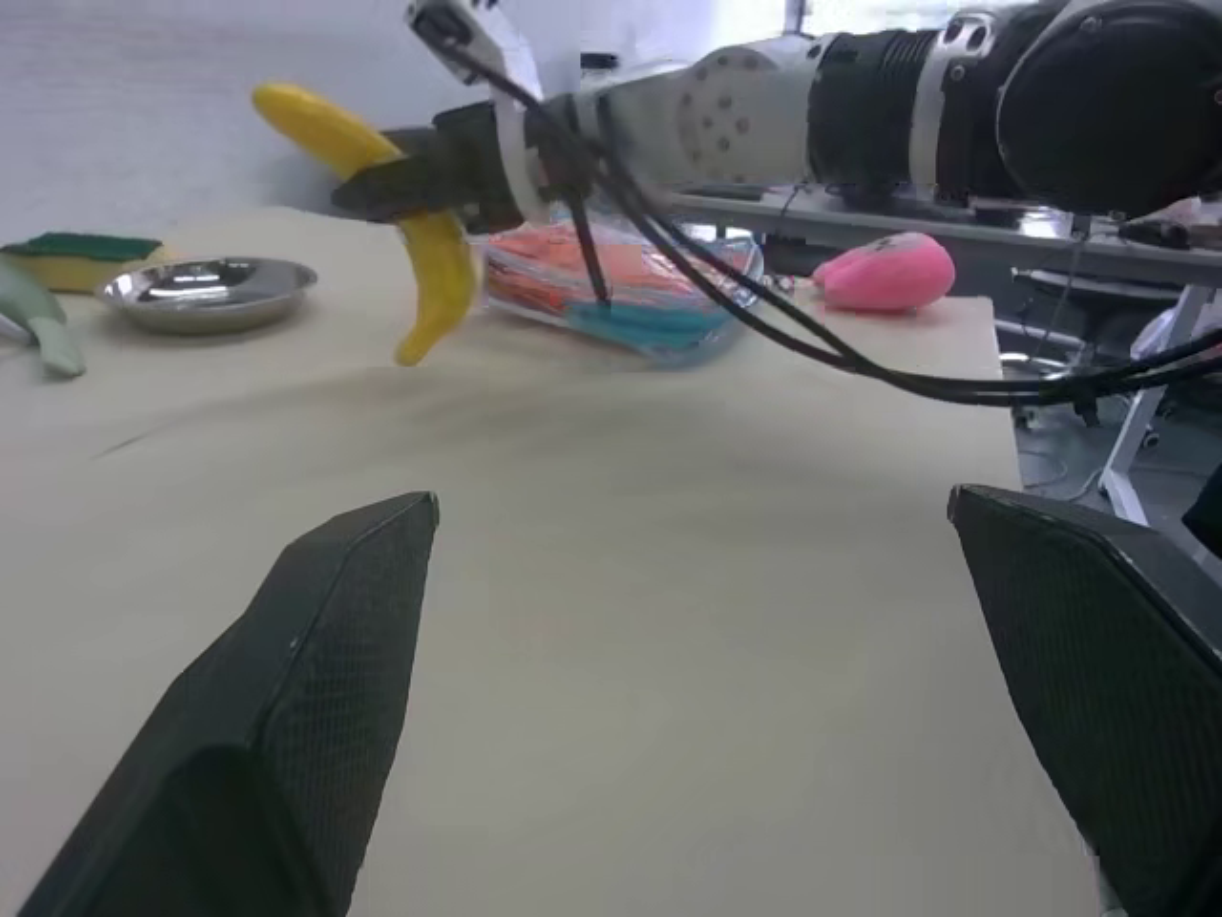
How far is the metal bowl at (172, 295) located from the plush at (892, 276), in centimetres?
51.9 centimetres.
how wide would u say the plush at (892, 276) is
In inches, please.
2.2 inches.
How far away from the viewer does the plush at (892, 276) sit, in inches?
22.0 inches.
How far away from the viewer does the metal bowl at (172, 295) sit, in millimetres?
524 millimetres.
